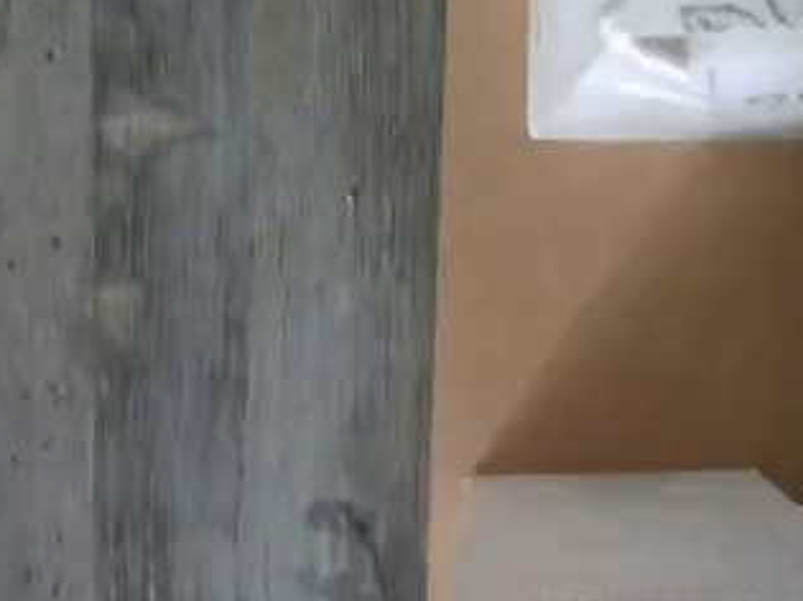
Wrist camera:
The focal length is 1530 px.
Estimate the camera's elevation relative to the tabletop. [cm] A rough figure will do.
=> Roughly 34 centimetres.
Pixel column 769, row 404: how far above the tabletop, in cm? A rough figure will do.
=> Roughly 0 centimetres.
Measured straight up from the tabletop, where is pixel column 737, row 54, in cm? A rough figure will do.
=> Roughly 19 centimetres.
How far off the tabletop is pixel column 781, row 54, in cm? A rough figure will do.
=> Roughly 19 centimetres.
